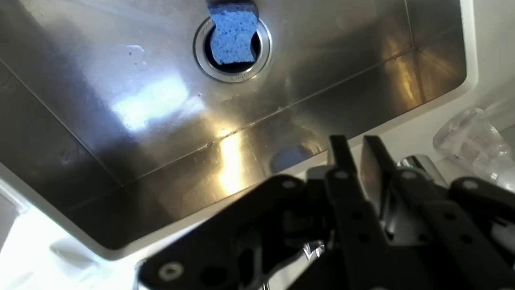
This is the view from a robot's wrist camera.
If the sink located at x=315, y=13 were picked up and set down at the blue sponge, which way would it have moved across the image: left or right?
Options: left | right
left
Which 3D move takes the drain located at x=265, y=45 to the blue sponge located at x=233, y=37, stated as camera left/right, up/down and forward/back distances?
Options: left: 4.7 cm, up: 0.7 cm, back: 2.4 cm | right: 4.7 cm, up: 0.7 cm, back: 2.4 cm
left: 4.7 cm, up: 0.7 cm, back: 2.4 cm
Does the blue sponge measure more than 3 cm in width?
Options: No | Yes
Yes
